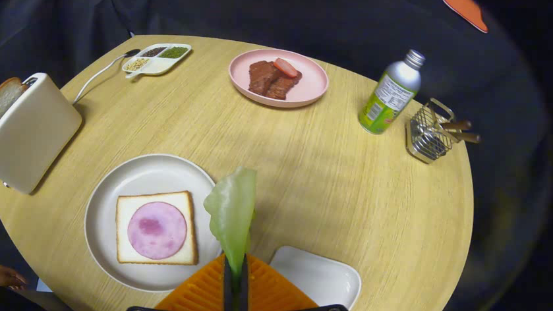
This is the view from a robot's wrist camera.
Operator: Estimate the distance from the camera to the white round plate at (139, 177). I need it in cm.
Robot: around 25.0 centimeters
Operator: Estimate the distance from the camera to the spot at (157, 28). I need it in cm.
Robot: around 70.3 centimeters
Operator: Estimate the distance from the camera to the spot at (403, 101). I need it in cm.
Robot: around 27.6 centimeters
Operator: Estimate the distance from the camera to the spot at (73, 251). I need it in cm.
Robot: around 17.6 centimeters
